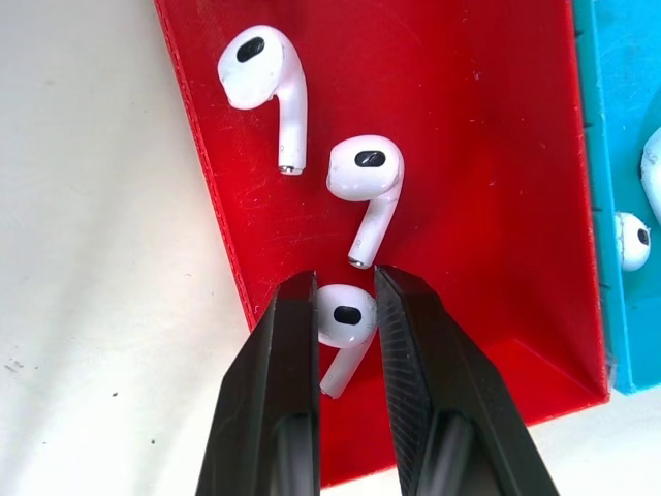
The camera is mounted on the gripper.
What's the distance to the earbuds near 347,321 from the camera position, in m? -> 0.098 m
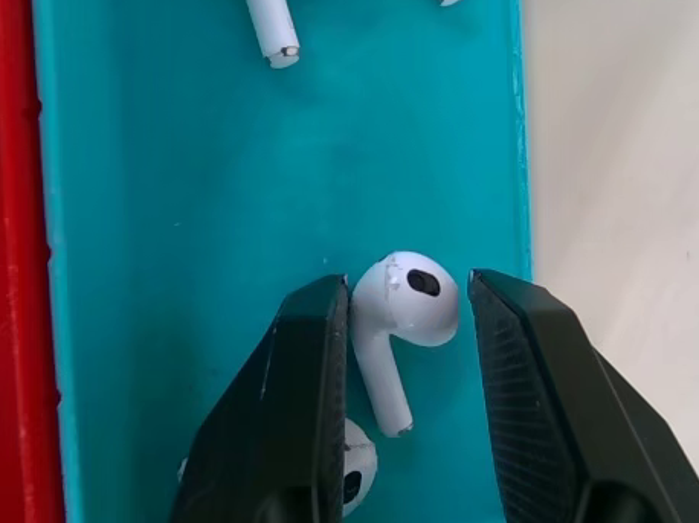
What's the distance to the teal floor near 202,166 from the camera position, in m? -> 0.101 m
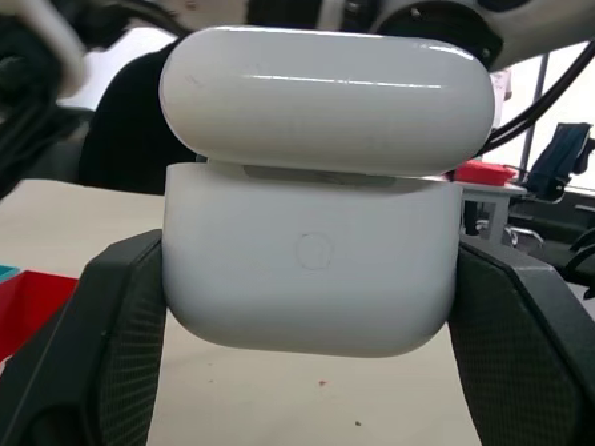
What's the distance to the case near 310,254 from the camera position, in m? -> 0.085 m
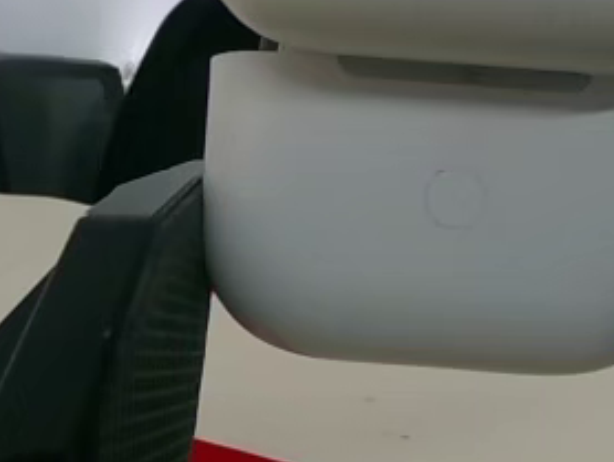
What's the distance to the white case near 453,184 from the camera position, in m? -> 0.084 m
